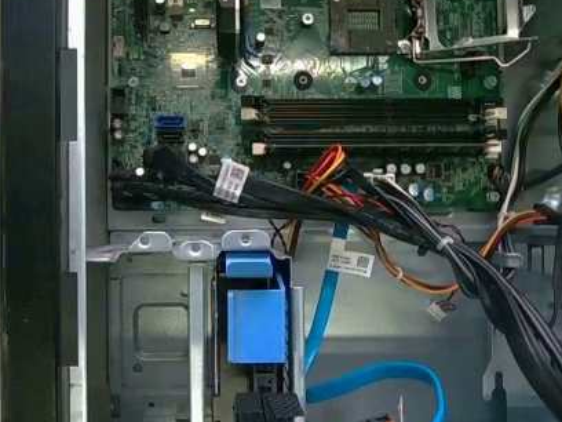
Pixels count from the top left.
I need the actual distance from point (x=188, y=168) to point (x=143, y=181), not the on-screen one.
In the real scene, point (x=188, y=168) and point (x=143, y=181) are separated by 3.4 cm, point to point.
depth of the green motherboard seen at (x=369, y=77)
From where the picture was taken, the green motherboard seen at (x=369, y=77) is about 34.5 cm away.
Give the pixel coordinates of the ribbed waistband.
No ribbed waistband in view, so I can't say.
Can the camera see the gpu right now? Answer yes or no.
no
